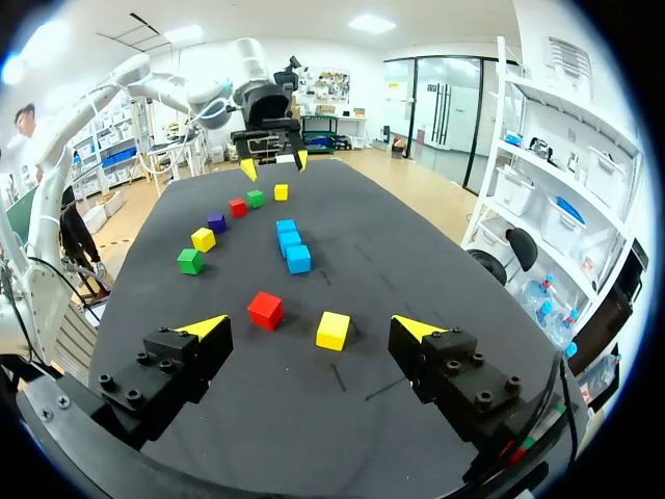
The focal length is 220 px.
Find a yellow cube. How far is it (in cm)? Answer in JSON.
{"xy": [333, 329], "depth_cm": 21.7}
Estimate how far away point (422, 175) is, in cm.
324.7
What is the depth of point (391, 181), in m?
2.836
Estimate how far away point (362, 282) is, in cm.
31.6
